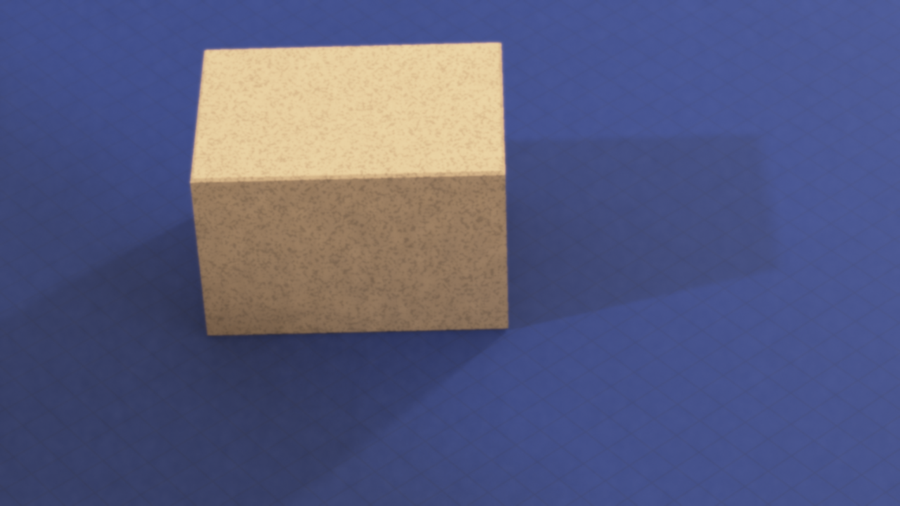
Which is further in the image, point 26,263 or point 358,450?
point 26,263

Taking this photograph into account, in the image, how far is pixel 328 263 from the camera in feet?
2.481

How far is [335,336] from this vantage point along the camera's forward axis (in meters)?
0.772

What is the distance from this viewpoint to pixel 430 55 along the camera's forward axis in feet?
2.550

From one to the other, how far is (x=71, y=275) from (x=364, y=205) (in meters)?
0.102

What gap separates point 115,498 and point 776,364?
0.183 m

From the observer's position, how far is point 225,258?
29.72 inches

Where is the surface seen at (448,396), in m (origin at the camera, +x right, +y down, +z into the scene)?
(0.000, 0.039, 0.752)

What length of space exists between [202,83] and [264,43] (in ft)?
0.365

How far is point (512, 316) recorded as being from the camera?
777 millimetres

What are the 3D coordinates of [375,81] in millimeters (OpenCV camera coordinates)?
(-21, -47, 769)

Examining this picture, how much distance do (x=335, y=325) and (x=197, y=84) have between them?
12.7 centimetres

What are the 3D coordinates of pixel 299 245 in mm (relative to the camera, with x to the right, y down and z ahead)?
(-41, -2, 752)

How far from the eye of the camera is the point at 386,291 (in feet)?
2.502

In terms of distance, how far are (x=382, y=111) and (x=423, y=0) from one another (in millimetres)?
145

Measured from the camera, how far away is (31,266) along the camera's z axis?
79.9 cm

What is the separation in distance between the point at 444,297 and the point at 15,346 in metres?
0.121

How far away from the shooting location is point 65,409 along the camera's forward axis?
2.469ft

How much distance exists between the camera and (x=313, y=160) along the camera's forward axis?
0.742 metres

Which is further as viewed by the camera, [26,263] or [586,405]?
[26,263]
